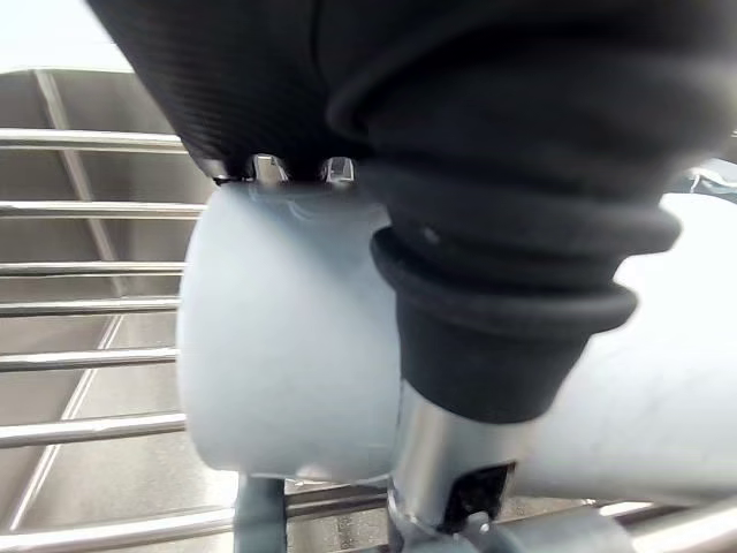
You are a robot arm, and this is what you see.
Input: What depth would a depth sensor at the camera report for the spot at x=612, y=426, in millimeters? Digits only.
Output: 88
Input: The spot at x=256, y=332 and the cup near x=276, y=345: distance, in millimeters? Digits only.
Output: 6
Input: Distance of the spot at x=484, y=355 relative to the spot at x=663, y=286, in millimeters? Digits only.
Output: 61
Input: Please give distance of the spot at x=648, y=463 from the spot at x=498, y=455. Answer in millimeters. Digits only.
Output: 50
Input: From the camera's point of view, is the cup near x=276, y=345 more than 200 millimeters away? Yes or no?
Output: No
